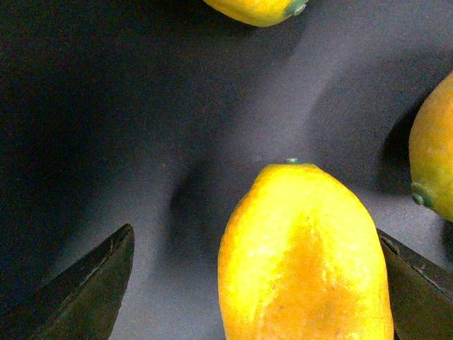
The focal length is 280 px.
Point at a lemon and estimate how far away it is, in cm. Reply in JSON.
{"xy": [304, 256], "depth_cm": 7.5}
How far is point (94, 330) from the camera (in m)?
0.08
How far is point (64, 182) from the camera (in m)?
0.13
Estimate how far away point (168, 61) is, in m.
0.12
